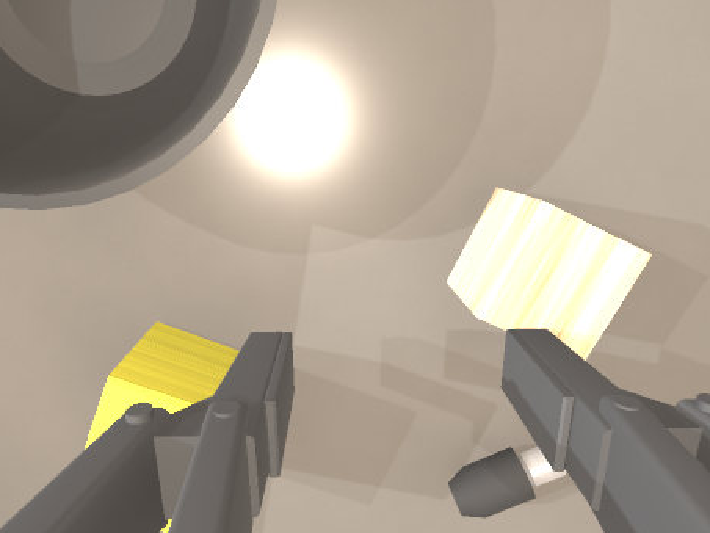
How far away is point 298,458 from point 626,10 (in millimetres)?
170

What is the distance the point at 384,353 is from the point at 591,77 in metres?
0.10

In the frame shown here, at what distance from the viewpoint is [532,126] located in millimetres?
149

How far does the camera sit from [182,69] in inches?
5.18

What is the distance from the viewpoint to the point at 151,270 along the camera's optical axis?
0.15 meters

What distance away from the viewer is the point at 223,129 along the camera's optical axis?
0.14 meters

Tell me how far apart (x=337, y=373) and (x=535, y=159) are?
91 mm

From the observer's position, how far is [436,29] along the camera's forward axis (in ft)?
0.46

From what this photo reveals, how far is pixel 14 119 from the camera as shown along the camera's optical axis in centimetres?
12.6

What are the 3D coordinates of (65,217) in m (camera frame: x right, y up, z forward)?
(-0.085, 0.014, 0.147)

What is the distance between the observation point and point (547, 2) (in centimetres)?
14.1

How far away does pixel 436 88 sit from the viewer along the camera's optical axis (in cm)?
14.5

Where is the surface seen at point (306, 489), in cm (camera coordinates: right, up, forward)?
(-1.7, -8.0, 17.5)
